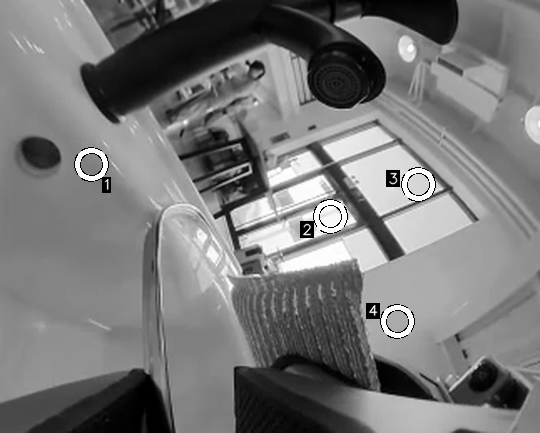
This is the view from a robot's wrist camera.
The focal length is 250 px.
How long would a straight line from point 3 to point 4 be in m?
The estimated distance from point 4 to point 3 is 2.60 metres.

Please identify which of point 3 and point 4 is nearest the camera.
Between point 3 and point 4, the one that comes first in depth is point 4.

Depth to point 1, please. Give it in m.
From where the picture was taken, point 1 is about 0.11 metres away.

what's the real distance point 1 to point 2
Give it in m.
The 3D distance between point 1 and point 2 comes to 4.67 metres.

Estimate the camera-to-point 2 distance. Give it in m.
Seen from the camera, point 2 lies at a depth of 4.63 metres.

